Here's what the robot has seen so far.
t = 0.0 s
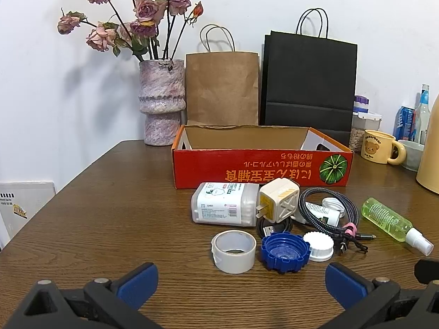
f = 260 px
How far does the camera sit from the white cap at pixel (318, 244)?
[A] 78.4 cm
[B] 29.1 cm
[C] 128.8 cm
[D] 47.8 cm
B
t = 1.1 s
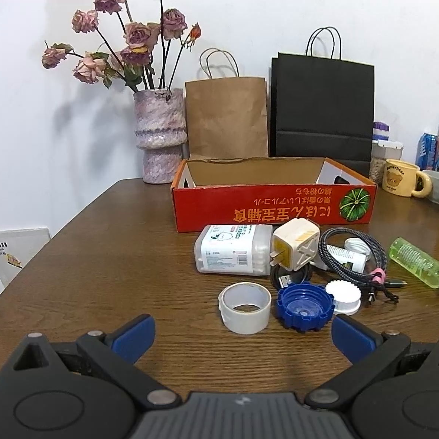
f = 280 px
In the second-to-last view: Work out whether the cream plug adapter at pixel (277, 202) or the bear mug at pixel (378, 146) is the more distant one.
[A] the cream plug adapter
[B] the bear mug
B
